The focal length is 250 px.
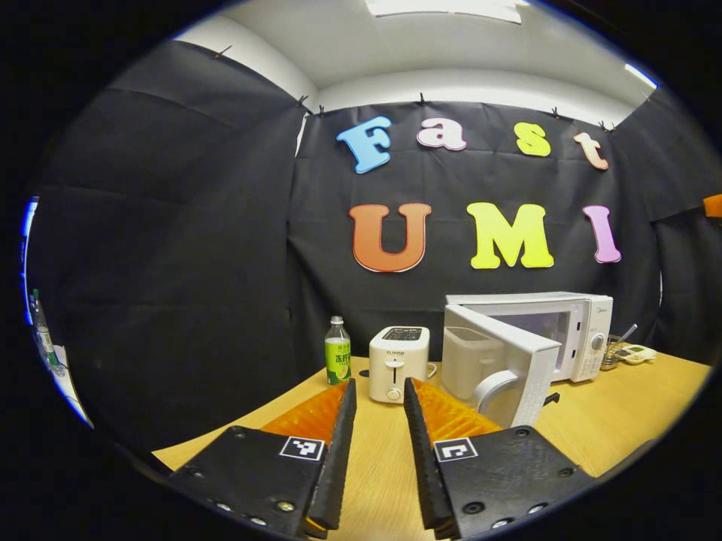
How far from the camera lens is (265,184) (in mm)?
790

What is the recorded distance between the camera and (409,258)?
841 millimetres

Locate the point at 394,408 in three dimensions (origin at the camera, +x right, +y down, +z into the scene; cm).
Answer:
(6.0, 31.6, 40.8)

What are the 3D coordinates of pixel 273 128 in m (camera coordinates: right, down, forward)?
(-0.388, -0.671, 0.799)

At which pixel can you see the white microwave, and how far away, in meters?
(564, 319), 0.380 meters

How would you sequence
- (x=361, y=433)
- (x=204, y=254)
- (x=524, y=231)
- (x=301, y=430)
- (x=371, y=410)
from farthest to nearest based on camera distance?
(x=524, y=231)
(x=204, y=254)
(x=371, y=410)
(x=361, y=433)
(x=301, y=430)

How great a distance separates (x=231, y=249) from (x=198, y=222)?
5.81 inches

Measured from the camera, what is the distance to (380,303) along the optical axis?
841 millimetres

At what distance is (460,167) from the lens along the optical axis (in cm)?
83.4

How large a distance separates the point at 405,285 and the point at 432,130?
79.3 cm

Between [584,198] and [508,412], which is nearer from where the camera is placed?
[508,412]

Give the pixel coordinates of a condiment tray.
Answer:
(635, 352)

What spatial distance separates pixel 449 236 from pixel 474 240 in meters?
0.097

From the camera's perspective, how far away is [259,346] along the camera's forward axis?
73.2 cm

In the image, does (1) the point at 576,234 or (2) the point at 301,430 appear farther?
(1) the point at 576,234

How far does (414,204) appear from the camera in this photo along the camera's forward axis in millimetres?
860

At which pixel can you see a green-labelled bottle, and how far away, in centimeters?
(337, 351), 49.4 centimeters

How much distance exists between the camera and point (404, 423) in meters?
0.349

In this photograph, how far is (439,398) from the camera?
110 millimetres

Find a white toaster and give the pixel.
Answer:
(398, 353)

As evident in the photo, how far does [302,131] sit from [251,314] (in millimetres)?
968
